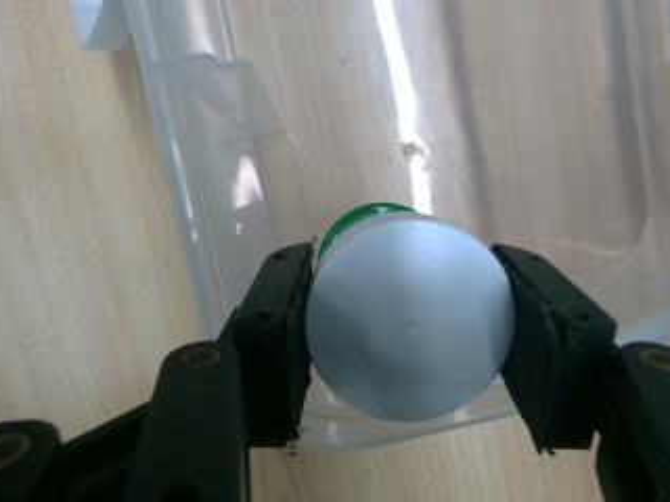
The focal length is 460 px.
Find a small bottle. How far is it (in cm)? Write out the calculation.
Position in the image: (409, 304)
Edge pixels: (386, 419), (434, 218)
Apparent size = √((434 − 386)² + (419 − 218)²) = 207 px
Physical size ≈ 3.9 cm
Depth = focal length × physical size / apparent size = 460 × 3.9 / 207 = 8.7 cm
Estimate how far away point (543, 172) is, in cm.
21.2
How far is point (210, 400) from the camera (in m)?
0.060
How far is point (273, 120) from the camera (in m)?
0.203
